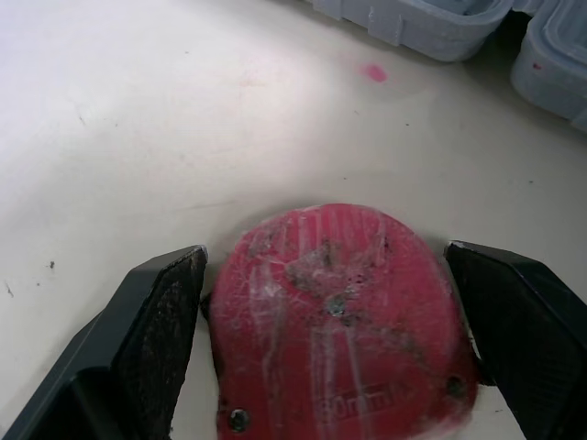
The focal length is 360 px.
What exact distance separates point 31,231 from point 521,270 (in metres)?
0.129

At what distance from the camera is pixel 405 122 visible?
11.7 cm

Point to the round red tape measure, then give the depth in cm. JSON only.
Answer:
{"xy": [336, 313], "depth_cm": 7.9}

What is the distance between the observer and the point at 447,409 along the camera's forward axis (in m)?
0.071

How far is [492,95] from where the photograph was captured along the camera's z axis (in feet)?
0.393

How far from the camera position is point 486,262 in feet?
0.261

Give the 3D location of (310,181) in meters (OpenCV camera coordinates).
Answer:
(0.004, -0.013, 0.110)

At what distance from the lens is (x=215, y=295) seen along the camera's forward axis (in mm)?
85

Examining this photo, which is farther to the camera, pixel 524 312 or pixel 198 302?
pixel 198 302

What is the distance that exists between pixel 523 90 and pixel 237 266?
0.335 ft

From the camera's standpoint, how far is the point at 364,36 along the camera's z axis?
129 mm

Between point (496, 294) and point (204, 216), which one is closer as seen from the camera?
point (496, 294)

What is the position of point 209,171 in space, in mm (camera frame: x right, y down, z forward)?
(-27, -16, 113)

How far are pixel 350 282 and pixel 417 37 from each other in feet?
0.273

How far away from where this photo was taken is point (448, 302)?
0.263ft

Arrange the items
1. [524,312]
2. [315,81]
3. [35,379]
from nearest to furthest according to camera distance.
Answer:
1. [524,312]
2. [35,379]
3. [315,81]

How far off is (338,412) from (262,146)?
7.9cm

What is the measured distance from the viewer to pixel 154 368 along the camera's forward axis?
0.213 ft
